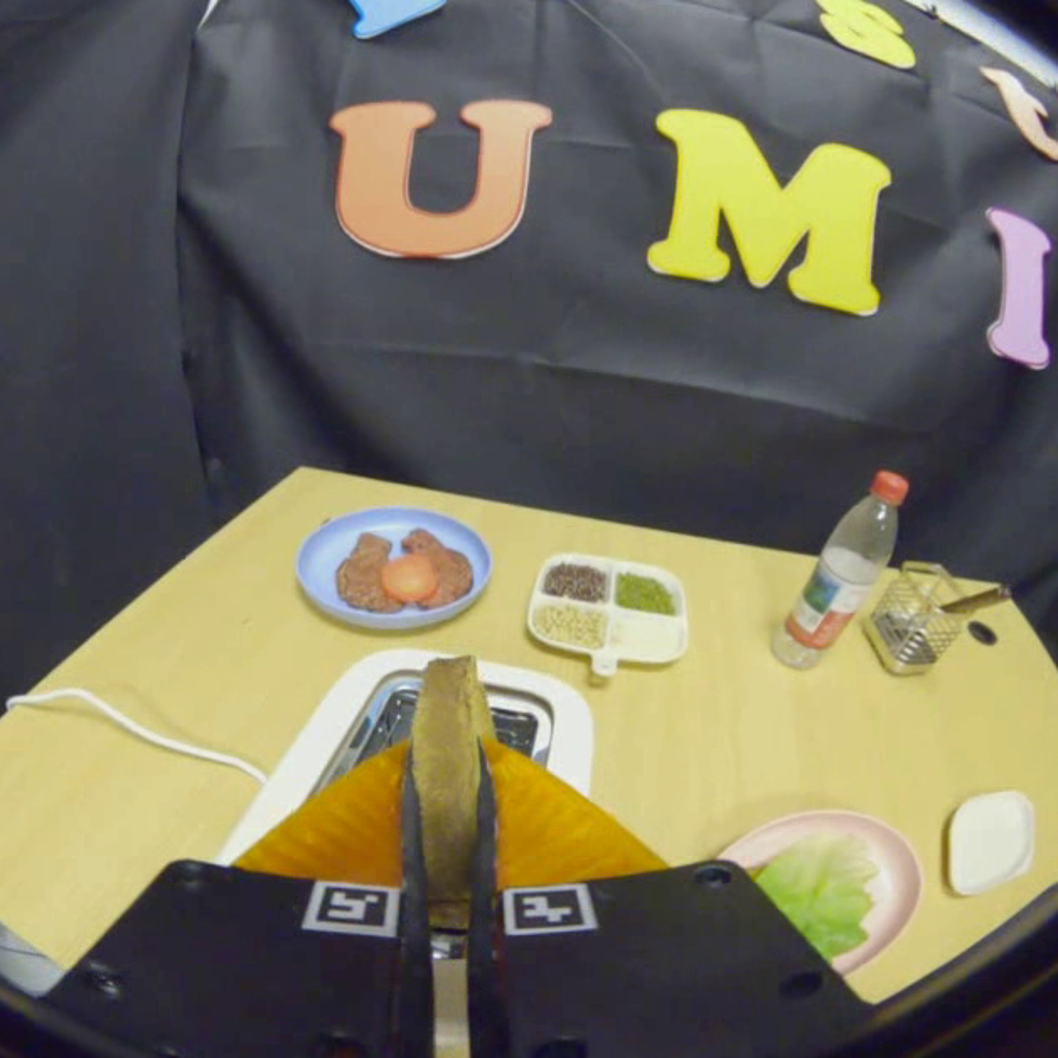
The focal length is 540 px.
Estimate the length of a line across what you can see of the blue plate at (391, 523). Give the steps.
Actual size ≈ 20.3 cm
Edges: (297, 569), (491, 569)
Size in the image = 491 - 297 = 194 px
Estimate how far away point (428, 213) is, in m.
0.667
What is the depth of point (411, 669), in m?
0.246
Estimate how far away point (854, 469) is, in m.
0.699
